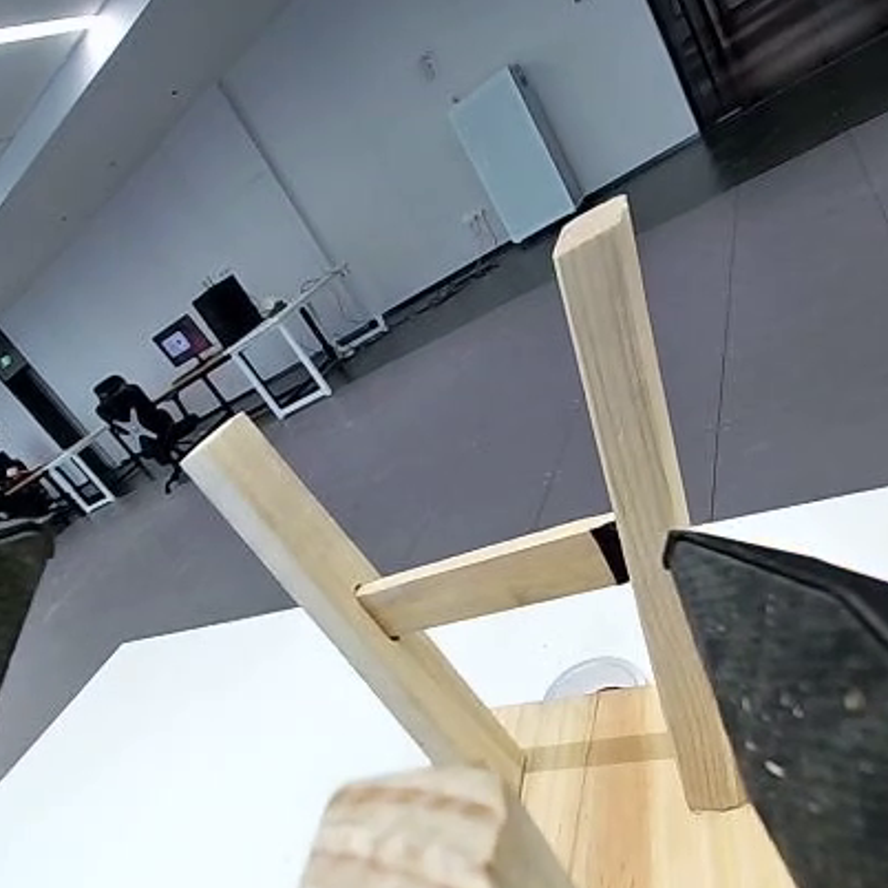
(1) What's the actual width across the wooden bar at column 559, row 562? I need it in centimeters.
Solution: 2.4
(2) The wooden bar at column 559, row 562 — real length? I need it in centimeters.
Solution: 9.5
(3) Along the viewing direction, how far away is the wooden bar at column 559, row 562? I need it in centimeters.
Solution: 23.3
